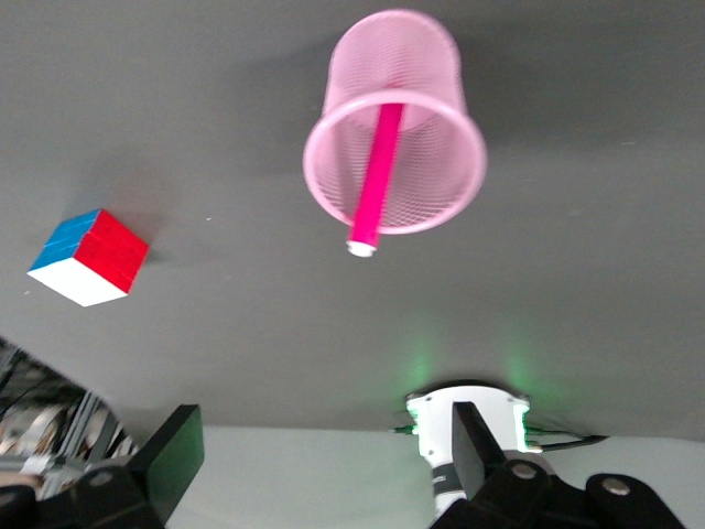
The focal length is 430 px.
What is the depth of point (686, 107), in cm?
28.1
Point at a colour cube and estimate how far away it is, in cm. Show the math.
Location: (89, 261)
Edges: (53, 234), (132, 283)
Size in the image = sqrt((132 - 53)^2 + (283 - 234)^2) = 93 px
True size: about 8.6 cm
Distance = focal length * true size / size in the image = 430 * 8.6 / 93 = 39.8 cm
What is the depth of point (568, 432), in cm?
78.2
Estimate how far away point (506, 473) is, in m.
0.104
